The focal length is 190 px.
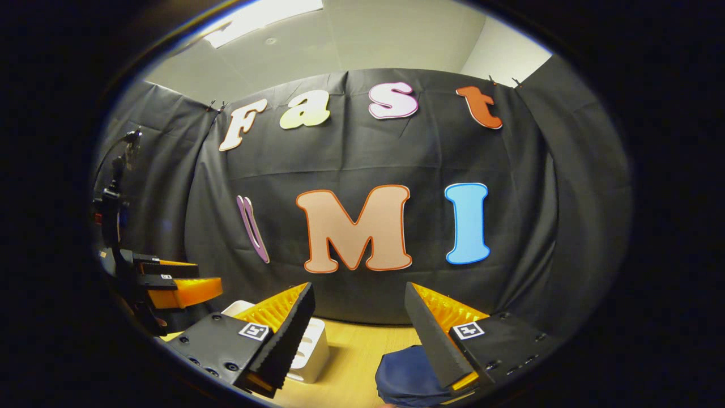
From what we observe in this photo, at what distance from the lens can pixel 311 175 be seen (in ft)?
1.977

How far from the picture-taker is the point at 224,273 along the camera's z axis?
67.4 cm

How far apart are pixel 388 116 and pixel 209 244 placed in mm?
1064

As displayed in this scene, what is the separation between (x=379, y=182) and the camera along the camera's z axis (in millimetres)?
587

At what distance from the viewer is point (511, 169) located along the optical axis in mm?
571

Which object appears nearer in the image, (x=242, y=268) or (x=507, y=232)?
(x=507, y=232)

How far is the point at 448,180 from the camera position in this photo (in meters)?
0.583

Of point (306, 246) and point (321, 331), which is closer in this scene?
point (321, 331)

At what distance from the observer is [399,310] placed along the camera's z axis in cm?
59.7

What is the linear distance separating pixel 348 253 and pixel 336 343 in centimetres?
46.8

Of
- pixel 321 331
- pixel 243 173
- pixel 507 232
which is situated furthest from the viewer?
pixel 243 173

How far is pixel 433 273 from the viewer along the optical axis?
0.574m

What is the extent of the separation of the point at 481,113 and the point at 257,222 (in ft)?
3.738

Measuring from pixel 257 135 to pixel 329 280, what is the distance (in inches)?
29.83

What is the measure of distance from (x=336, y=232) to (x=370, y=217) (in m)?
0.128

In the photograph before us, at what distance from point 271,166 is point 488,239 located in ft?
2.923

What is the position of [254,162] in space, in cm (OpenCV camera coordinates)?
(-45.8, -22.4, 64.1)

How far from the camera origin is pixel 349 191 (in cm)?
59.1

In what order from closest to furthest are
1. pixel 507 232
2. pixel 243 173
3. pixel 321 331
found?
pixel 321 331
pixel 507 232
pixel 243 173

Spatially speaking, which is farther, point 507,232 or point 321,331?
point 507,232

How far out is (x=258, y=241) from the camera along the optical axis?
26.09 inches

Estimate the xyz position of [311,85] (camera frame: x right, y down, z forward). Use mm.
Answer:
(-226, -625, 604)

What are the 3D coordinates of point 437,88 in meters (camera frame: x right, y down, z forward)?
(0.346, -0.629, 0.600)
